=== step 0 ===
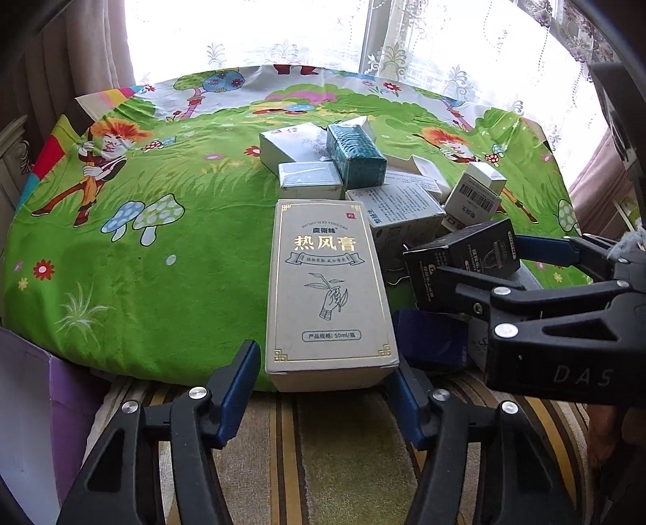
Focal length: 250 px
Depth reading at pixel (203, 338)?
5.4 inches

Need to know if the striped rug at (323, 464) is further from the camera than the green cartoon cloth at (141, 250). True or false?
false

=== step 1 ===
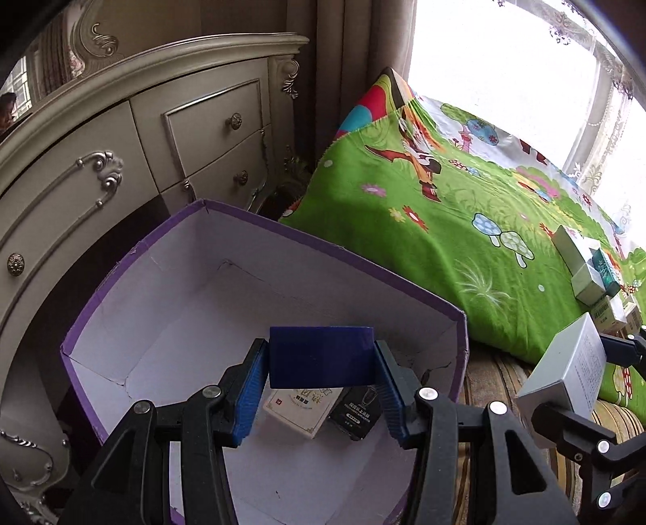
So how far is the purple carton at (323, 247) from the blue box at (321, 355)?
4.9 inches

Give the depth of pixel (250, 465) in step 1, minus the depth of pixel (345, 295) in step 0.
3.4 inches

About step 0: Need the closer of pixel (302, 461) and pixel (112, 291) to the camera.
pixel (302, 461)

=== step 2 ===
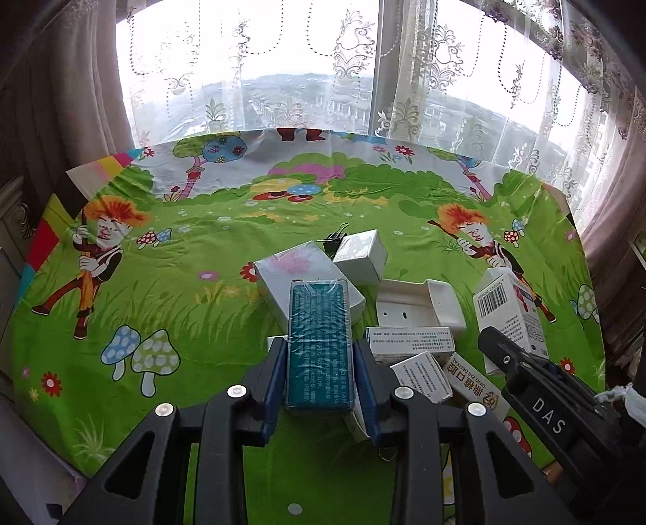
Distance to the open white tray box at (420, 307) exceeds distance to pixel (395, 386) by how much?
6.1 inches

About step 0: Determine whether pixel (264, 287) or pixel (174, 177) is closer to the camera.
pixel (264, 287)

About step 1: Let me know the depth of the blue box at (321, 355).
4.2 inches

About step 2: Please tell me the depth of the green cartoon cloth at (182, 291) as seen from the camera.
9.4 inches

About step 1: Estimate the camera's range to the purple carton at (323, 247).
8.5 inches

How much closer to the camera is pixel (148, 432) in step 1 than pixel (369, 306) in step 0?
2.0 inches

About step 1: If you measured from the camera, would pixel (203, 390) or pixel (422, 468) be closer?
pixel (422, 468)

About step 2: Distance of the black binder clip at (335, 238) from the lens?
10.7 inches

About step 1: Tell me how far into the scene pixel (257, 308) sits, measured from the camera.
11.8 inches

